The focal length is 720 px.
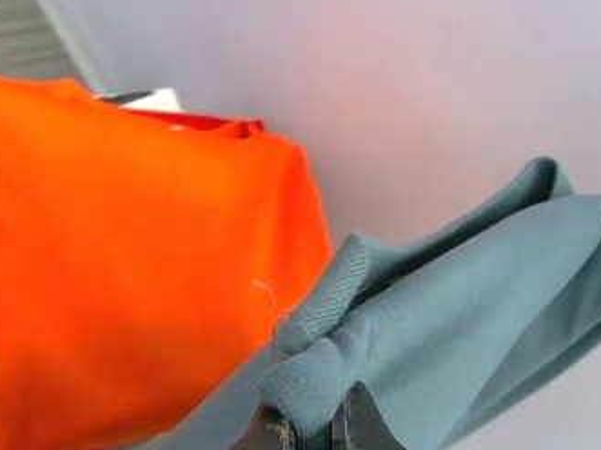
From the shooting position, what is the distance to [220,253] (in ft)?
1.416

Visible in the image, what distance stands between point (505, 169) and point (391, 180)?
8.5 centimetres

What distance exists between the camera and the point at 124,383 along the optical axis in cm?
35.2

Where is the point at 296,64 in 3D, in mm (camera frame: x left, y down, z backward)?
(2, -115, -532)

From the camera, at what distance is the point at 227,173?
46.6 cm

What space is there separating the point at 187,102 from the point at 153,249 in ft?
0.752

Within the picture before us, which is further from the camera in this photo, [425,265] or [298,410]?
[425,265]

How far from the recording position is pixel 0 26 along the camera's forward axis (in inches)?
20.40

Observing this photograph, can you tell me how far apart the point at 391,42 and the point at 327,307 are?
371 millimetres

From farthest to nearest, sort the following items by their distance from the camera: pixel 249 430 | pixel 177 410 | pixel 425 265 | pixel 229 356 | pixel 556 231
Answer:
pixel 229 356, pixel 177 410, pixel 556 231, pixel 425 265, pixel 249 430

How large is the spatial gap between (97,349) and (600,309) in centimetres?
23.3

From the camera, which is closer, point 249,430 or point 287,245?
point 249,430

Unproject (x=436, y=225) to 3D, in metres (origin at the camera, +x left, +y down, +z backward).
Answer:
(-0.099, 0.001, -0.516)

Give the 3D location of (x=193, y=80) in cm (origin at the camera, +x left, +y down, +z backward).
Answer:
(8.4, -11.3, -58.7)

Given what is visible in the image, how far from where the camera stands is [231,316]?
1.357ft

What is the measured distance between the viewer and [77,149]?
39.4 centimetres

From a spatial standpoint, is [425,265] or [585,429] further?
[585,429]

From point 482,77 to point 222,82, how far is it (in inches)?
8.18

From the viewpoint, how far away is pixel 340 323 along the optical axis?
0.493 ft

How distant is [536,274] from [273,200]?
0.907ft

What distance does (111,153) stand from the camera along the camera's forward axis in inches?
16.17

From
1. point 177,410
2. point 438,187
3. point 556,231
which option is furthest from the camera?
point 438,187

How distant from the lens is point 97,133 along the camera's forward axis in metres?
0.409
